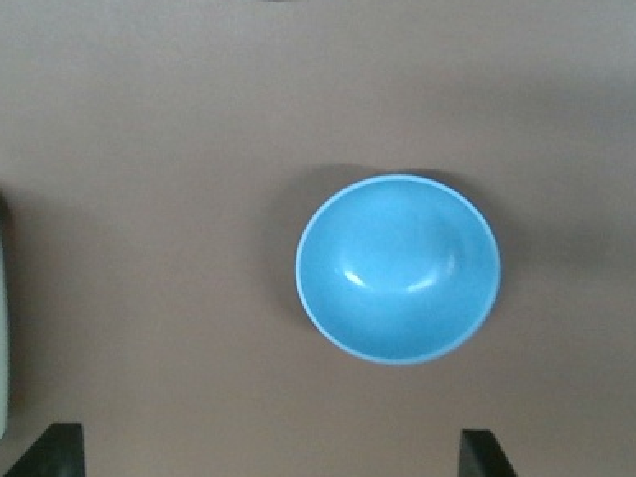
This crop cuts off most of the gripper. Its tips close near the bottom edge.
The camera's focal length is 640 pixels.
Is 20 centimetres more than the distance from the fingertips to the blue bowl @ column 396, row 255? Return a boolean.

false

